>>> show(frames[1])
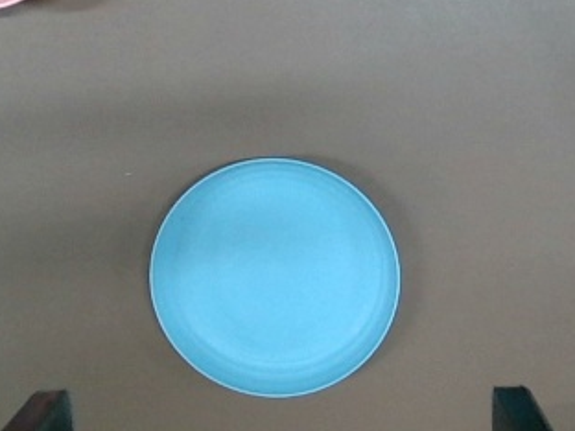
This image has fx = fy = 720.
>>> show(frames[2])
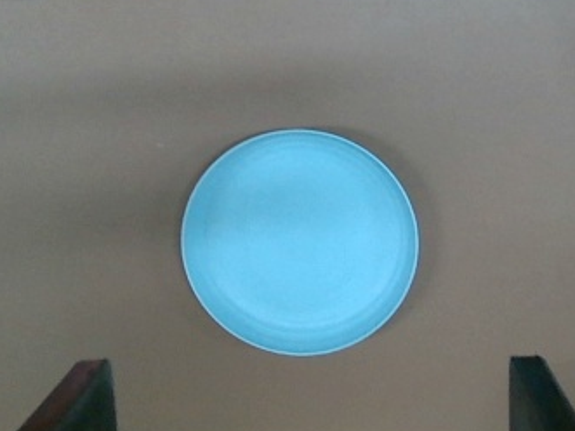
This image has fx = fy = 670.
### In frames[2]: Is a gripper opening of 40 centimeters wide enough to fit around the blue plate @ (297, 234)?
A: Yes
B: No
A

